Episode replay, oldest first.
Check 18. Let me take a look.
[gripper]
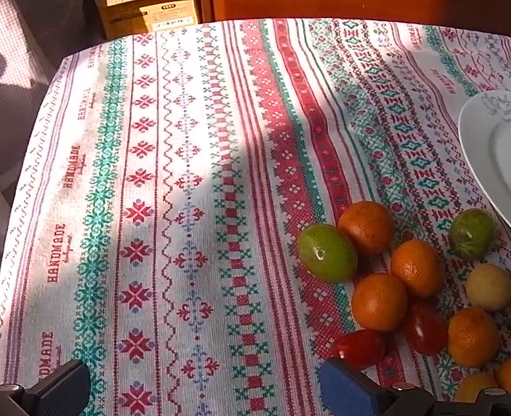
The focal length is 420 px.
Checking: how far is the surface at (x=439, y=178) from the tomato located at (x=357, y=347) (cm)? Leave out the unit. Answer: 14.7
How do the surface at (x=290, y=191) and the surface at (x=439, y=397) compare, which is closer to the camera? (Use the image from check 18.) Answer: surface at (x=439, y=397)
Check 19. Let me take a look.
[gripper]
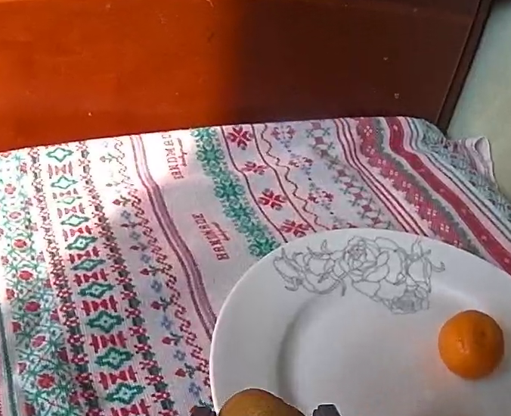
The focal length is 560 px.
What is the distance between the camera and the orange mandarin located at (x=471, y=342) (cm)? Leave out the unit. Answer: 23.7
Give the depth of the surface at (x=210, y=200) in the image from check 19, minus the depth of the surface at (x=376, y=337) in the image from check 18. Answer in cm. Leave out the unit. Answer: 13.6
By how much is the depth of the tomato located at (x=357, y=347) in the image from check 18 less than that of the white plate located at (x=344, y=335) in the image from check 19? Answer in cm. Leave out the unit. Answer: 7.3
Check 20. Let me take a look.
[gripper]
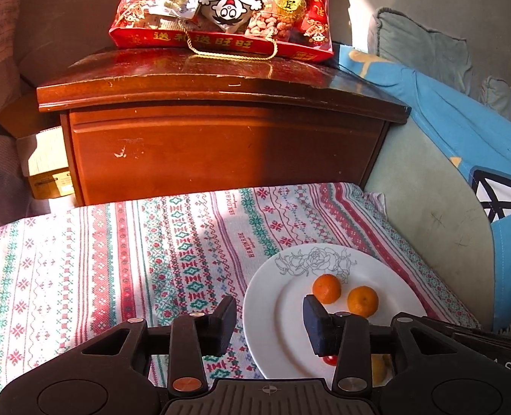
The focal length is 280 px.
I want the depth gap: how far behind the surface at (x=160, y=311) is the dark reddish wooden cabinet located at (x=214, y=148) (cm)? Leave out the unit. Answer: 10.6
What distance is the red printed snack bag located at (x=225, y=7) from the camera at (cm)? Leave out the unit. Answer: 38.0
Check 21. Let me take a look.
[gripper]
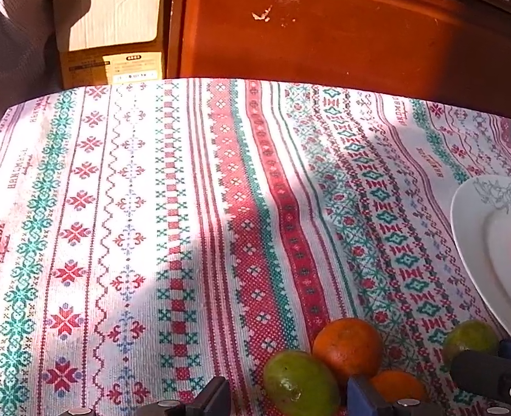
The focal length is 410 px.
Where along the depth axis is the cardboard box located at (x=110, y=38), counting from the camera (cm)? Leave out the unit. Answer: 42.2
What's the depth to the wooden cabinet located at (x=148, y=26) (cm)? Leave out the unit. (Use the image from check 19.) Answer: 31.7
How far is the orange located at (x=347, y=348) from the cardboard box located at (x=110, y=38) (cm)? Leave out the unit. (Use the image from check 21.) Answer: 41.7
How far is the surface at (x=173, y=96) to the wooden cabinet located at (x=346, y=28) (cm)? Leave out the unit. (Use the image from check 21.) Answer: 15.8
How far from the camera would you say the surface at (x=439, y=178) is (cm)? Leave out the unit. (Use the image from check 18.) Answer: 27.3
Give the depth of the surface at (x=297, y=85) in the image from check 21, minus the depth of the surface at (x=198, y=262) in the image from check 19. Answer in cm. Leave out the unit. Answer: 5.8
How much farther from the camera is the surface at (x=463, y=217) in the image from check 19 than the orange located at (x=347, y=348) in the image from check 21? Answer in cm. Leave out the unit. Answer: 19.6
